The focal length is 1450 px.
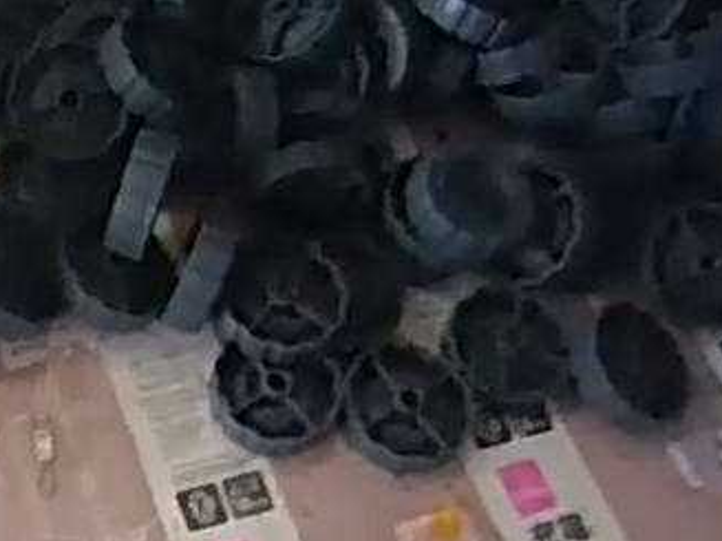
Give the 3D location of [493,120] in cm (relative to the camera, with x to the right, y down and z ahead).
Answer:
(4.4, -5.1, 50.5)

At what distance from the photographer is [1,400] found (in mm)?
424

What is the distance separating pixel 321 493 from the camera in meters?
0.436

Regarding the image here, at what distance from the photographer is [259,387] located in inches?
17.30

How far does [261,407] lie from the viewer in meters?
0.436

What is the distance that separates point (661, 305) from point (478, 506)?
96 mm

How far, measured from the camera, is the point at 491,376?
1.501ft

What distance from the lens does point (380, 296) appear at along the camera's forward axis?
46.3 cm

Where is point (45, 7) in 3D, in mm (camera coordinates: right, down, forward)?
(-108, -90, 485)

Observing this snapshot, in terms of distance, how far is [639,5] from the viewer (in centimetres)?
50.7

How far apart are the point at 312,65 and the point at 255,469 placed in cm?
13.1

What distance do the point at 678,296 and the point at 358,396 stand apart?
11.5 centimetres

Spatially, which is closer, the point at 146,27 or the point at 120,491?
the point at 120,491

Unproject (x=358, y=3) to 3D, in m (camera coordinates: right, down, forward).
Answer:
(-0.001, -0.088, 0.479)

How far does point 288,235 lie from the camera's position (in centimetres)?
45.0

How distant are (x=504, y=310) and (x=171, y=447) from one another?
117mm

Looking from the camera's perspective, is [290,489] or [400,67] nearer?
[290,489]

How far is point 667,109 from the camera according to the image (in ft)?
1.668

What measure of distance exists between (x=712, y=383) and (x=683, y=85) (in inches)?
3.80

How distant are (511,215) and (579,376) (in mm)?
53
